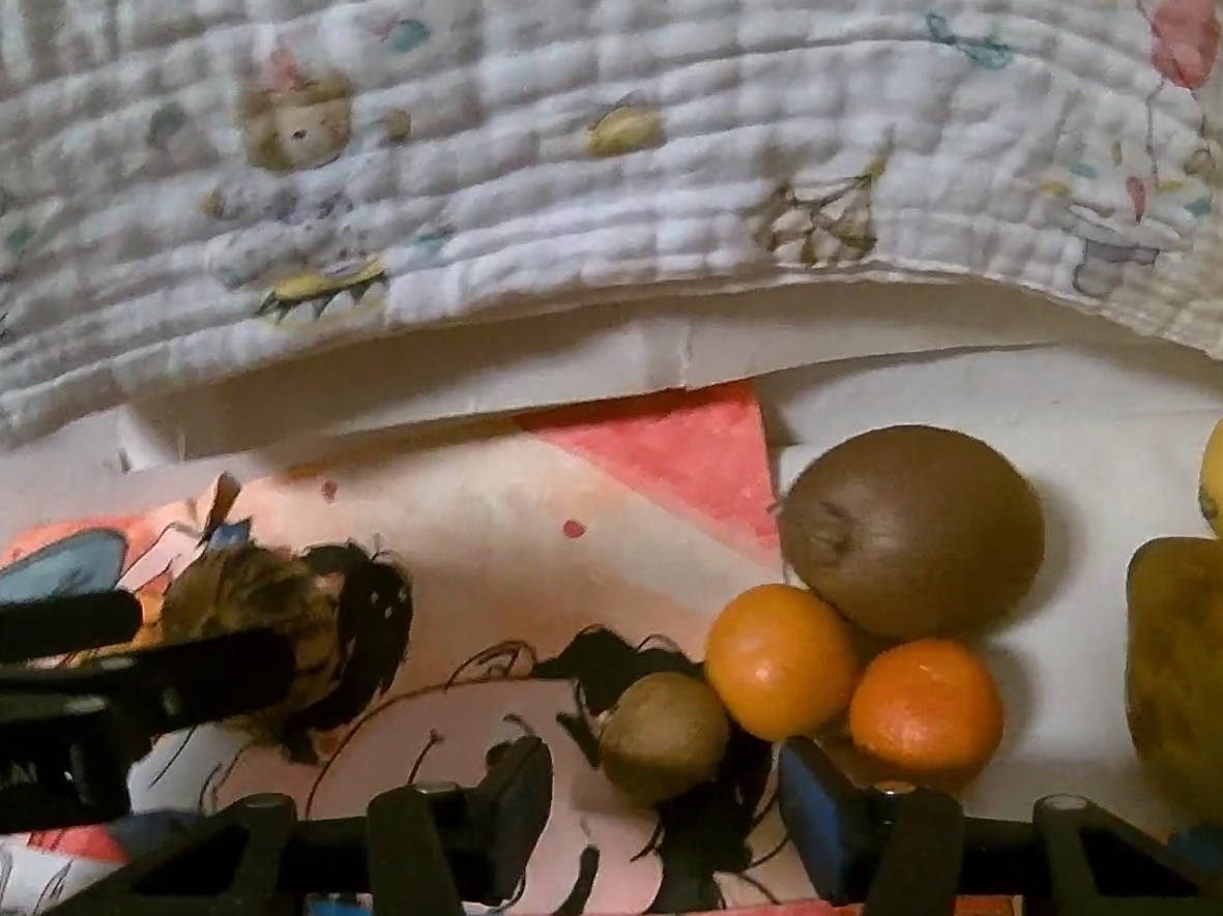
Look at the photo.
On which side should I place a label so it sits over the kiwi, right or left?
Right

In the image, which direction should the kiwi be nudged to increase its distance from the small brown fruit at pixel (663,737), right or left?
Right

If a banner gradually covered the image from the bottom up, which of the kiwi or the small brown fruit at pixel (663,737) would be hidden first?
The small brown fruit

